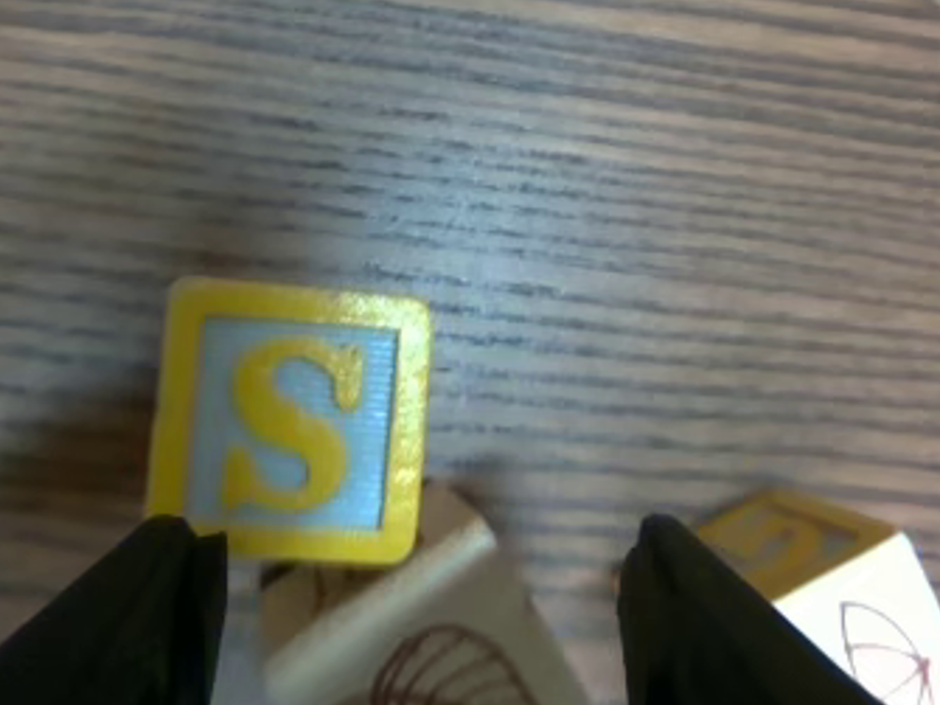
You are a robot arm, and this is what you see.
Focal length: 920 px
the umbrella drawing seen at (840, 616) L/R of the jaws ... right
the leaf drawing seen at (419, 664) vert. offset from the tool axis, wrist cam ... down: 13 mm
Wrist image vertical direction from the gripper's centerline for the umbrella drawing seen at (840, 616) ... down
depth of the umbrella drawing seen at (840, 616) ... 108 mm
